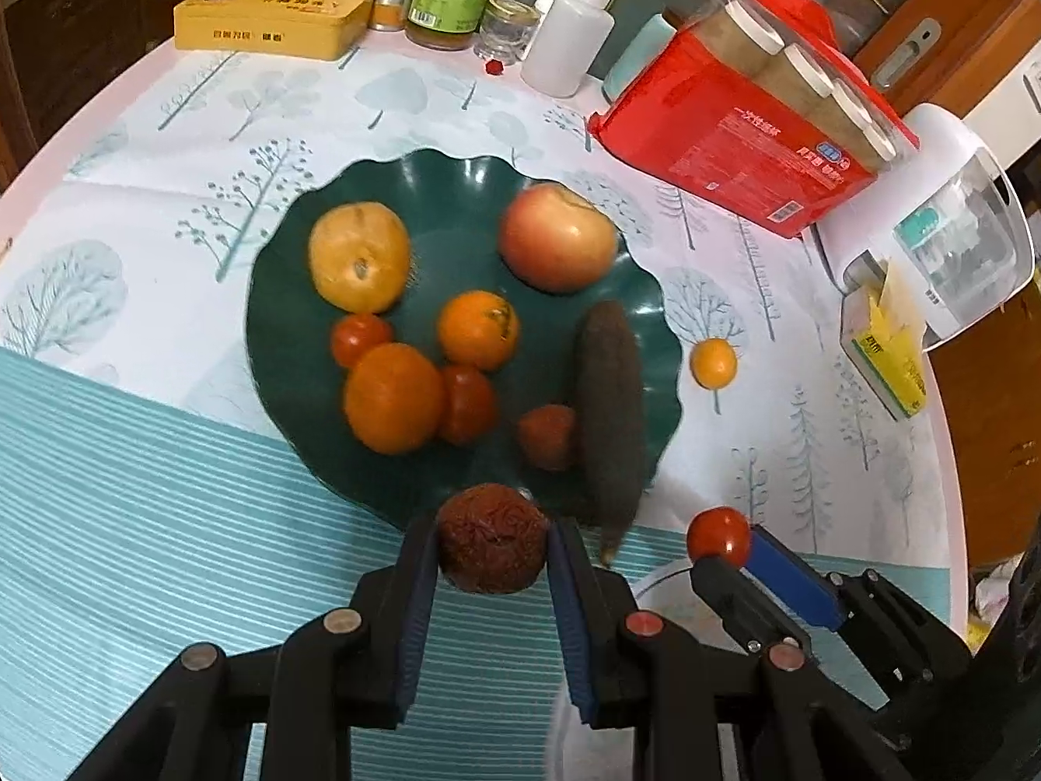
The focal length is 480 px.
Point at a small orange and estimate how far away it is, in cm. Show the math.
Position in the image: (476, 329)
Edges: (439, 318), (517, 339)
Size in the image = sqrt((517 - 439)^2 + (339 - 318)^2) = 81 px
True size: about 3.8 cm
Distance = focal length * true size / size in the image = 480 * 3.8 / 81 = 22.5 cm
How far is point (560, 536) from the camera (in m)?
0.11
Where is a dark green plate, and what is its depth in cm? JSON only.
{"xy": [450, 202], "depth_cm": 28.3}
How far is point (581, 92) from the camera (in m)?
0.43
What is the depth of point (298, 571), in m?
0.19
